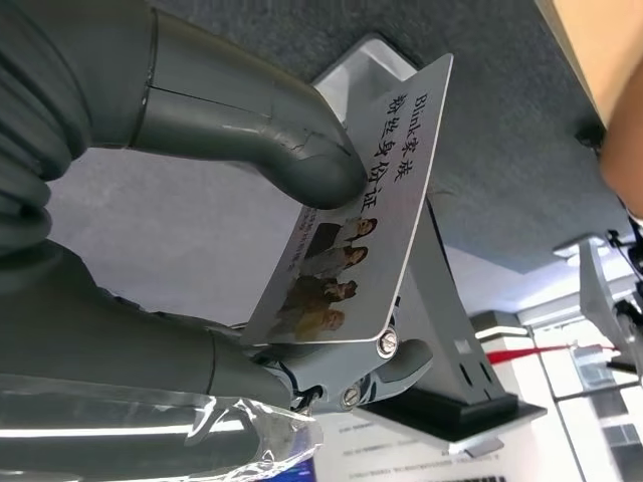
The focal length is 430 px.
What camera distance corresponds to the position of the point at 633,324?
1.67m

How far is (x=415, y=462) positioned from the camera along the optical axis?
14.897 feet

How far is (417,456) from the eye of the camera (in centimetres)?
455.5

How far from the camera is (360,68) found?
49.46 inches

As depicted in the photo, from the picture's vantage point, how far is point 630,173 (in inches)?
16.27

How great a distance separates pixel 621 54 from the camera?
13.55 inches

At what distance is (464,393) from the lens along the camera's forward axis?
87.1 cm

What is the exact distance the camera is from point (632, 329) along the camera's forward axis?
1.66m

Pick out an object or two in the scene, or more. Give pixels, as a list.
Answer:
- ID card (351,222)
